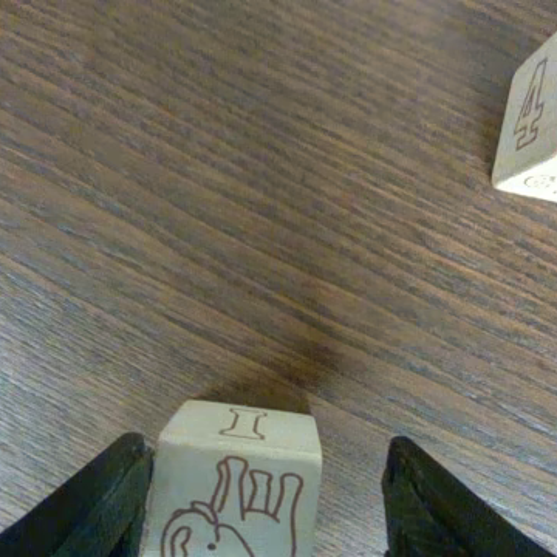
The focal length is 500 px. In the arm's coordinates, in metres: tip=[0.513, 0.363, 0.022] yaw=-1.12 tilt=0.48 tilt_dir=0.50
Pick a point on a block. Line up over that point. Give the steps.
Block: at (239, 458)
Where the gripper would land: (262, 461)
Gap right in the picture: about -0.003 m
Gap up in the picture: about 0.003 m
Picture right, in the arm's axes = (cos(yaw), sin(yaw)) = (cos(-1.12), sin(-1.12)) = (0.436, -0.900)
Picture up, in the arm's axes = (-sin(yaw), cos(yaw)) = (0.900, 0.436)
Move = gap right * picture right + gap up * picture up = -0.003 * (0.436, -0.900) + 0.003 * (0.900, 0.436) = (0.001, 0.004) m
Target = tip + move = (0.513, 0.363) + (0.001, 0.004) = (0.514, 0.367) m
Distance to move = sqrt(0.001^2 + 0.004^2) = 0.004 m
Lined up already (within 0.02 m)? 0.004 < 0.02, so yes
